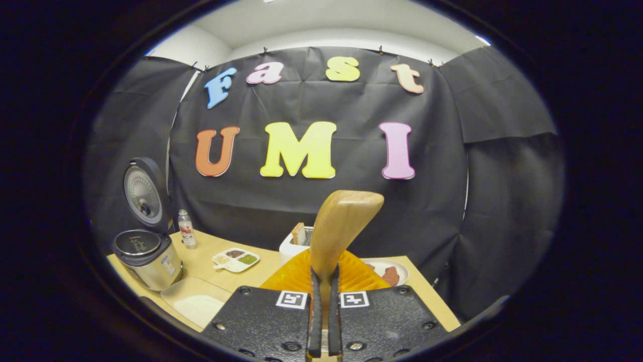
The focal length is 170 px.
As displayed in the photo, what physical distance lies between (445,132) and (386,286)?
0.94 meters

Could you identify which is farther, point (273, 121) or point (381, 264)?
point (273, 121)

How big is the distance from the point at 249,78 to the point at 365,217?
42.67 inches

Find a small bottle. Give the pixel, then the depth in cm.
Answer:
(187,230), 45.4 cm

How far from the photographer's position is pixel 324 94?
0.72m

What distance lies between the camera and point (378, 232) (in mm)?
707

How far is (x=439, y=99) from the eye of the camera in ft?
2.12

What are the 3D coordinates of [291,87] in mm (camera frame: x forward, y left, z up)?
(718, 166, 593)

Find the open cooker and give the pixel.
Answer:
(145, 256)

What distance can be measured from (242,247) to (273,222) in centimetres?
20.3

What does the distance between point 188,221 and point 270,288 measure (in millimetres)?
651

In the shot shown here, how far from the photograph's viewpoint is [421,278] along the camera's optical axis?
37.7cm

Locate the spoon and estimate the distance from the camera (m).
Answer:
(341, 231), 0.083 m

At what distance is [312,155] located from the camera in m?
0.72

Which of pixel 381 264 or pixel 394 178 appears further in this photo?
pixel 394 178

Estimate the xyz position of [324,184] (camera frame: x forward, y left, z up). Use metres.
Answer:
(0.724, -0.011, 0.000)

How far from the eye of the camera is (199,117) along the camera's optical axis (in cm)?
71.2

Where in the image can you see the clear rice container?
[193, 301]

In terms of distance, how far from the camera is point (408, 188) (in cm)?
69.3

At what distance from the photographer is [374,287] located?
0.07 m
